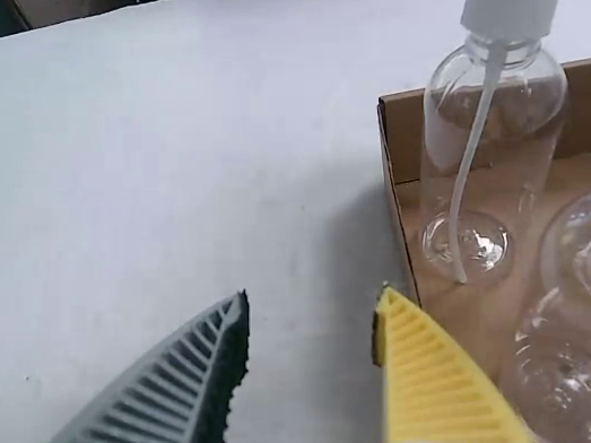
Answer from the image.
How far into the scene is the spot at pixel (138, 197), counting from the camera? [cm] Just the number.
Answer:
36.2
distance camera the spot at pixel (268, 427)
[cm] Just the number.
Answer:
24.6
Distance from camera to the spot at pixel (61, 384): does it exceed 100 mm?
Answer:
Yes
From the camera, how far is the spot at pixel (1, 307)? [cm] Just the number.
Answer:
32.3
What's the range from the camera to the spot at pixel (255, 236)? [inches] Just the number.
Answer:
12.6
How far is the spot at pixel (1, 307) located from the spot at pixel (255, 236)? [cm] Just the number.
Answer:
16.8
